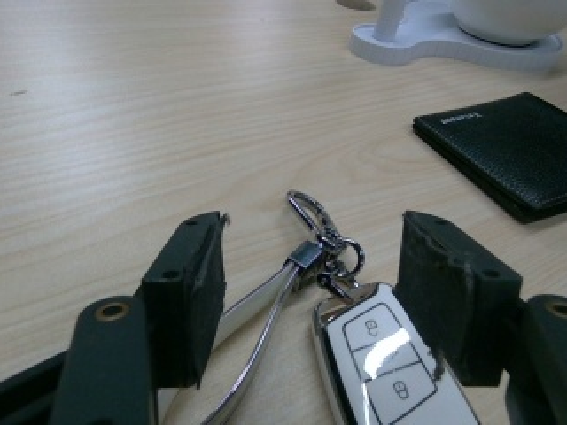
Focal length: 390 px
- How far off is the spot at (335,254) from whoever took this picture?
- 161 mm
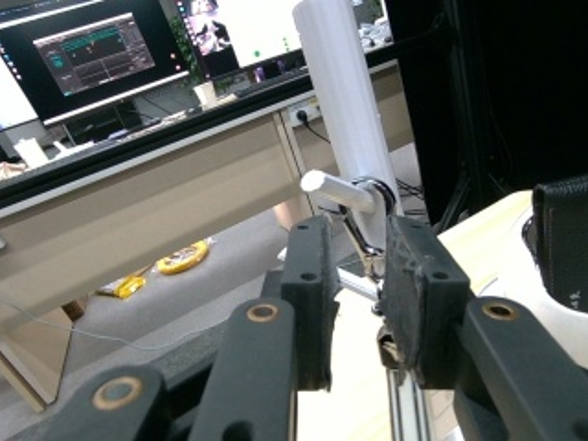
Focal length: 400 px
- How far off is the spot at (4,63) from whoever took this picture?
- 1643 mm
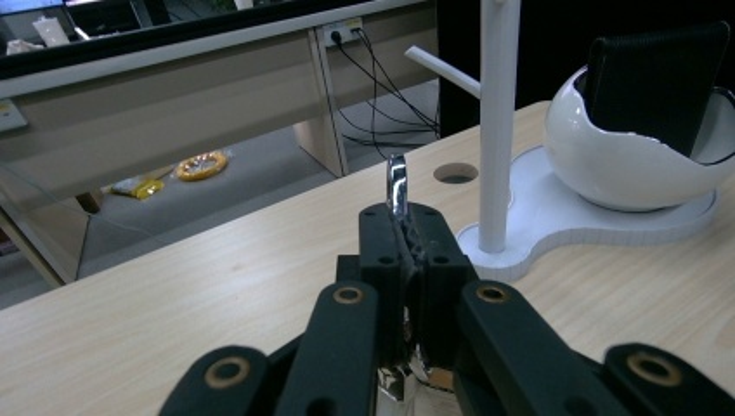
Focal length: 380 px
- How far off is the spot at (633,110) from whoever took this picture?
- 285 mm
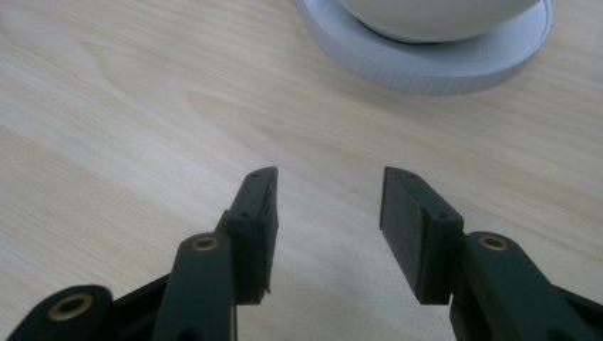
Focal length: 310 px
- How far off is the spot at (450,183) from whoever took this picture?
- 158 mm
